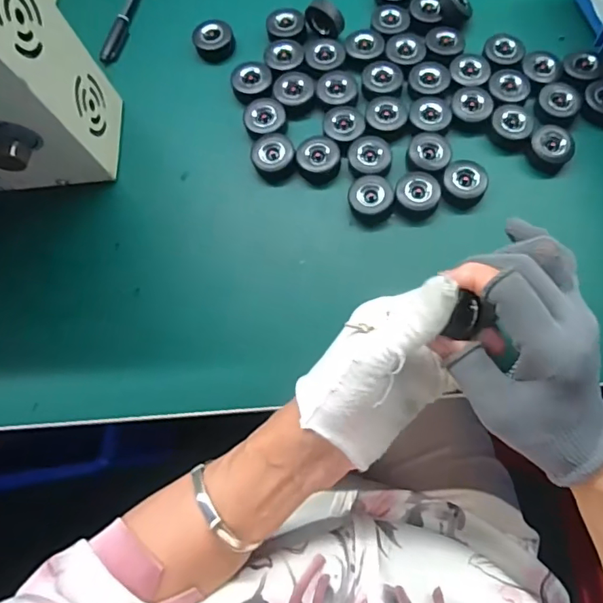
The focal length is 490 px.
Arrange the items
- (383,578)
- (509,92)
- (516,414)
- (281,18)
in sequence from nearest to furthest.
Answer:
(516,414), (383,578), (509,92), (281,18)

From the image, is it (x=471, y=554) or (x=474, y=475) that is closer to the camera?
(x=471, y=554)

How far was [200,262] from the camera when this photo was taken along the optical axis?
0.422 meters

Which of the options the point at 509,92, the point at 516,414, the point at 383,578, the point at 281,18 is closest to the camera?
the point at 516,414

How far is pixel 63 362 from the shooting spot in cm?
40.4

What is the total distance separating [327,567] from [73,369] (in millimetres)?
238

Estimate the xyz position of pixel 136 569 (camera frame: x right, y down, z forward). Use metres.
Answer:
(-0.099, 0.162, 0.334)

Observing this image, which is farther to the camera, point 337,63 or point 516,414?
point 337,63

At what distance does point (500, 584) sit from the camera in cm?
35.2

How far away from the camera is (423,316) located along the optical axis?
274 mm

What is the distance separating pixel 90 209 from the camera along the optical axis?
1.423 feet

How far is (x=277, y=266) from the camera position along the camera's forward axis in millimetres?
418

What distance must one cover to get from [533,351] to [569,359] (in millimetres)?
19

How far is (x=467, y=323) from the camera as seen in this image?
0.301 metres

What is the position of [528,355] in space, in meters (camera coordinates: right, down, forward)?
(0.126, 0.029, 0.264)

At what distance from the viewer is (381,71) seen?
0.421 metres

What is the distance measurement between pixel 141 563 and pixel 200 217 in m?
0.254

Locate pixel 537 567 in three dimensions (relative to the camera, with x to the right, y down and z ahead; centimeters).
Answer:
(20.7, 22.9, 43.1)

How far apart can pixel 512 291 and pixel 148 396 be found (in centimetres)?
28.2

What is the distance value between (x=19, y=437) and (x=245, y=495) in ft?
2.884

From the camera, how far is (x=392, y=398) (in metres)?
0.318

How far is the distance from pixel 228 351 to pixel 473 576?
24.4 centimetres

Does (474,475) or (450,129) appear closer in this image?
(450,129)
